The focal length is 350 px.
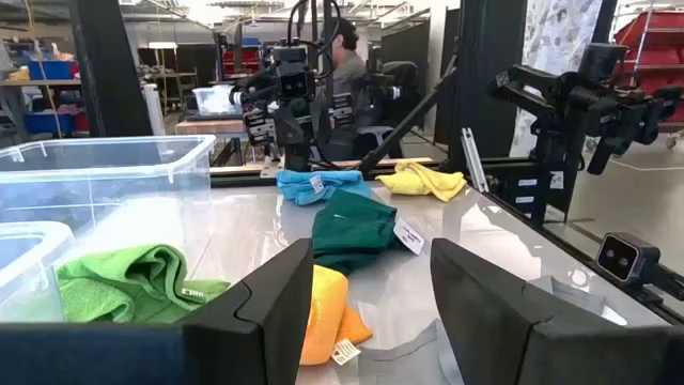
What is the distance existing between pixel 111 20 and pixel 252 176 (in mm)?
3146

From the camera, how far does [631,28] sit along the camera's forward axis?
3.075 m

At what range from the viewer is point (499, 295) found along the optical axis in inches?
2.73

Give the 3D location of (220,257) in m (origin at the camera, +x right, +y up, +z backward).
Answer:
(-0.172, -0.085, -0.480)

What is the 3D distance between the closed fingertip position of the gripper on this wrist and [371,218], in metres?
0.383

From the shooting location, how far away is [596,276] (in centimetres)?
41.0

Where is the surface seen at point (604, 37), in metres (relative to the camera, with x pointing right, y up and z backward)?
(1.460, 0.887, -1.923)

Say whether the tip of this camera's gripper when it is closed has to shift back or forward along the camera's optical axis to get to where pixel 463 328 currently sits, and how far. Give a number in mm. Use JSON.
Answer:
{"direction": "back", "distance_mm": 26}

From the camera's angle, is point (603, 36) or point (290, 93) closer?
point (290, 93)

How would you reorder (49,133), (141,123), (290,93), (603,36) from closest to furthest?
(290,93) → (603,36) → (141,123) → (49,133)

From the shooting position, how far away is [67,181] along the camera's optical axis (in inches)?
13.24

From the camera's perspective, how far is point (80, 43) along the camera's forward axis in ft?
9.141

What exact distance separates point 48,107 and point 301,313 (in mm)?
5201

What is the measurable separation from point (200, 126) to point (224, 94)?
243mm

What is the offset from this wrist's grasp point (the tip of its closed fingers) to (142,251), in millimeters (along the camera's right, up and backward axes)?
(-205, -35, -223)

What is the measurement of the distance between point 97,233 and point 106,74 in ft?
10.945

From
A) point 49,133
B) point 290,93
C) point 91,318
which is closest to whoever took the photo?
point 91,318

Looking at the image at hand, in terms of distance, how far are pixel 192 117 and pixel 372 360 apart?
1842 millimetres

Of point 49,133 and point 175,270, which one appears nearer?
point 175,270

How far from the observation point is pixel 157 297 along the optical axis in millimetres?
352

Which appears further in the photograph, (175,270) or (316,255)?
(316,255)

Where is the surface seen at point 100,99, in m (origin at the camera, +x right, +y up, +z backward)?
(-2.099, 0.827, -2.955)

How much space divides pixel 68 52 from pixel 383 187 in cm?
493.1

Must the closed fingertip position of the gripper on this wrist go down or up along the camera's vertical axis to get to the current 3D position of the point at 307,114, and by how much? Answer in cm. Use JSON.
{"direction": "up", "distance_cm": 15.0}

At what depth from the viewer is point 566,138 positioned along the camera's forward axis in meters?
0.827

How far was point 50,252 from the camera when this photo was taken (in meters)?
0.192

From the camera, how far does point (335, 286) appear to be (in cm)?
34.8
